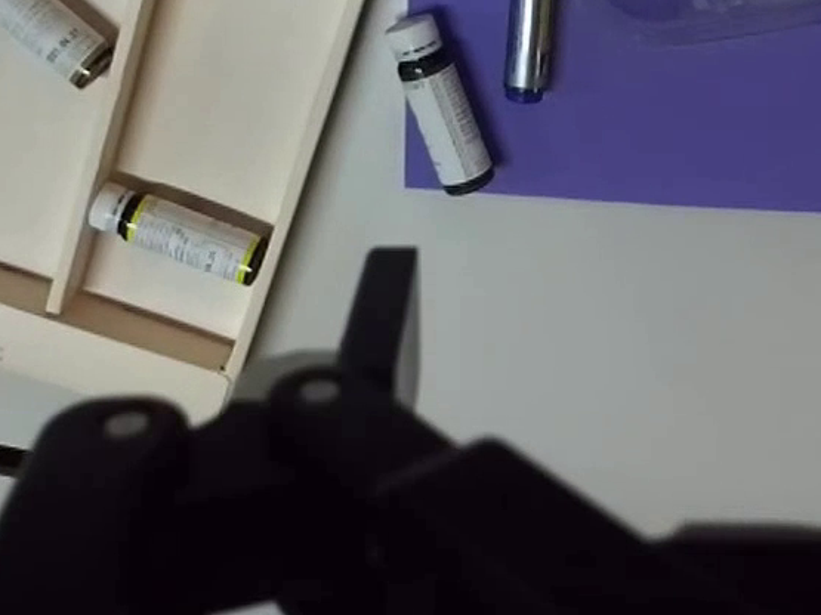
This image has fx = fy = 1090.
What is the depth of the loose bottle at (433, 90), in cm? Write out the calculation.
Actual span ≈ 8.0 cm
Edge pixels: (405, 16), (471, 190)
Apparent span = √((471 - 405)² + (190 - 16)²) = 186 px
Distance from the camera = focal length · actual span / apparent span = 1090 · 8.0 / 186 = 46.9 cm
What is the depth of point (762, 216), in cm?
50.3
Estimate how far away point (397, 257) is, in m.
0.152
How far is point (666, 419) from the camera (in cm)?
54.7
